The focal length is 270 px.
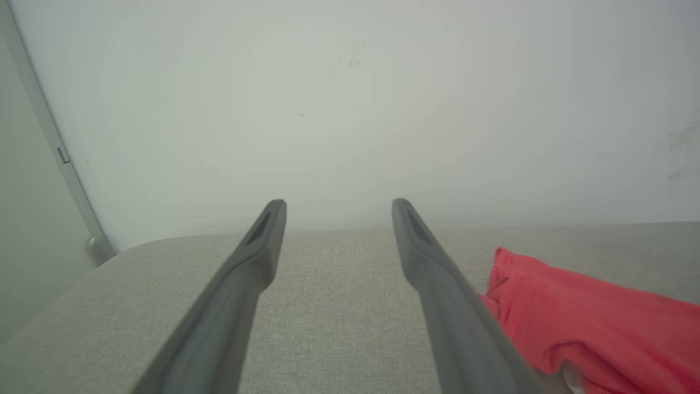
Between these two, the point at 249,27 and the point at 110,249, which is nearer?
the point at 249,27

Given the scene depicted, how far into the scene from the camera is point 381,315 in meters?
0.265

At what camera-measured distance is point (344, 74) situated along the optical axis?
1.663 ft

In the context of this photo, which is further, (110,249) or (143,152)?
(110,249)

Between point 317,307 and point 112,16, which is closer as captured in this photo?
point 317,307

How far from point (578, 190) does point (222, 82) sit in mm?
802

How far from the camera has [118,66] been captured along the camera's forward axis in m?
0.503

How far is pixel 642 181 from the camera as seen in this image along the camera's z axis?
58.6cm

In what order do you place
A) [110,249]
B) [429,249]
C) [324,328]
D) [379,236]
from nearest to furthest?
1. [429,249]
2. [324,328]
3. [379,236]
4. [110,249]

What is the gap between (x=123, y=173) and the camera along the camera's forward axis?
1.954 feet

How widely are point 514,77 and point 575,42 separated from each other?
0.123 metres

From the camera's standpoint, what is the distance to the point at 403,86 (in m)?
0.514

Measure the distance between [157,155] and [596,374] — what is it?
0.738m

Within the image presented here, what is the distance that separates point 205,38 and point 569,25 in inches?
26.24

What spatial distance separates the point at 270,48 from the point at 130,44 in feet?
0.881

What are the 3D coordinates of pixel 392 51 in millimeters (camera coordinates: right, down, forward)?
(80, -250, 490)

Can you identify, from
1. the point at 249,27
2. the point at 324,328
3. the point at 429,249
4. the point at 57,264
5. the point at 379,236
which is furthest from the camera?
the point at 57,264

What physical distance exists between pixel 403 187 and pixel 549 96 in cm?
33.9

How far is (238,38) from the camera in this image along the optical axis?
485mm

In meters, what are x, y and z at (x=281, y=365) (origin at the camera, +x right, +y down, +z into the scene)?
(-0.057, 0.150, 0.222)

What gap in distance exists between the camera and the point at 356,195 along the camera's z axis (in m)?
0.604

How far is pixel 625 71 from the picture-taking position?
0.496 m

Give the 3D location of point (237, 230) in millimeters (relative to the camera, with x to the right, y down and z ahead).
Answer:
(-271, 104, 650)
